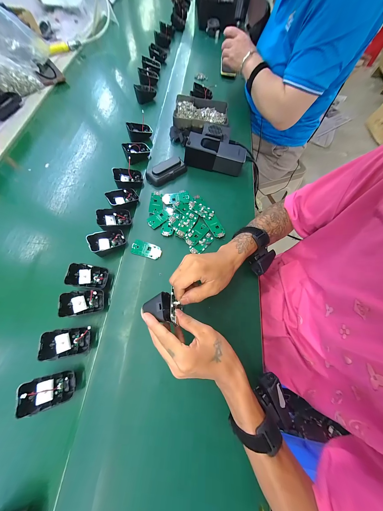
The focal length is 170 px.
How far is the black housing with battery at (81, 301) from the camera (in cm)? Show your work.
Edge pixels: (58, 305), (104, 300)
Real size ≈ 8.7 cm
Size in pixels = √((104 − 58)² + (305 − 300)²) = 46 px
Depth = focal length × real size ÷ size in pixels = 170 × 8.7 ÷ 46 = 32.2 cm
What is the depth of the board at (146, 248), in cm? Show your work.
Edge pixels: (131, 245), (161, 254)
Real size ≈ 6.7 cm
Size in pixels = √((161 − 131)² + (254 − 245)²) = 31 px
Depth = focal length × real size ÷ size in pixels = 170 × 6.7 ÷ 31 = 36.7 cm
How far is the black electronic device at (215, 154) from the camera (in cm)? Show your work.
Edge pixels: (185, 148), (245, 162)
Real size ≈ 16.5 cm
Size in pixels = √((245 − 185)² + (162 − 148)²) = 62 px
Depth = focal length × real size ÷ size in pixels = 170 × 16.5 ÷ 62 = 45.2 cm
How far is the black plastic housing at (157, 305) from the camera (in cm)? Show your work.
Edge pixels: (161, 291), (161, 323)
Real size ≈ 4.7 cm
Size in pixels = 323 − 291 = 32 px
Depth = focal length × real size ÷ size in pixels = 170 × 4.7 ÷ 32 = 25.0 cm
